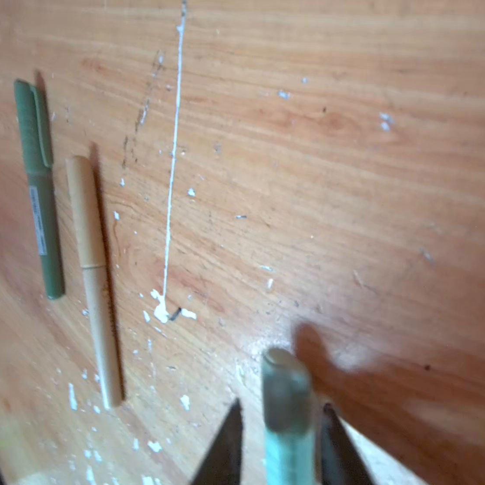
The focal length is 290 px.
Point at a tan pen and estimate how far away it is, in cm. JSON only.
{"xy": [79, 173], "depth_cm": 16.3}
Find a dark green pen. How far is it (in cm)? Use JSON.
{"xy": [30, 100], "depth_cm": 19.3}
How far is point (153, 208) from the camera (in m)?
0.15
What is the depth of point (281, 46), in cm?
9.9
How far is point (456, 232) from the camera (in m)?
0.08
